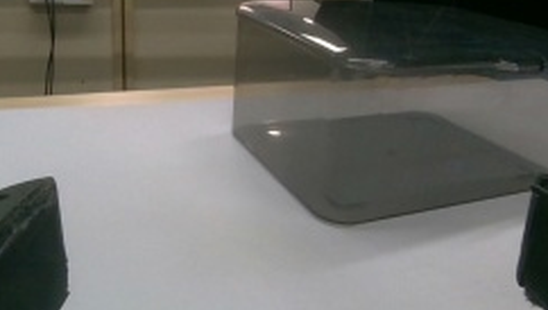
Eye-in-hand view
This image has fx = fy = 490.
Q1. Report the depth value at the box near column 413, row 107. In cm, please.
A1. Its depth is about 27.7 cm.

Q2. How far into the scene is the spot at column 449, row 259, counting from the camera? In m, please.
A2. I'd estimate 0.280 m.

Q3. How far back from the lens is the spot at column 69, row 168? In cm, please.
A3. It's roughly 32.3 cm from the lens.

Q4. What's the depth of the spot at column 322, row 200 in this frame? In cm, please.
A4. About 29.4 cm.

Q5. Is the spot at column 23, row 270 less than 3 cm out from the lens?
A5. no

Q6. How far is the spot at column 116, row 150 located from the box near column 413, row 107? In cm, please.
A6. It comes to 20.8 cm.

